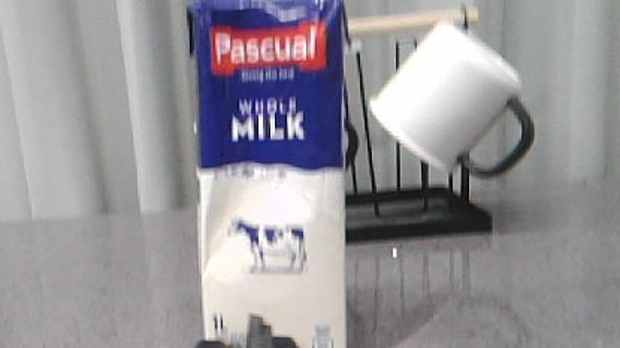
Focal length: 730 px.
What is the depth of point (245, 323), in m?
0.368
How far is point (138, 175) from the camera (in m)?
0.788
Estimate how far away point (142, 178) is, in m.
0.784
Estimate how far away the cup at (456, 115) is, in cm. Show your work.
Physical size ≈ 9.5 cm
Endpoints: (421, 157), (504, 61)
Size in the image = √((504 − 421)² + (157 − 61)²) = 127 px
Depth = focal length × physical size ÷ size in the image = 730 × 9.5 ÷ 127 = 54.6 cm
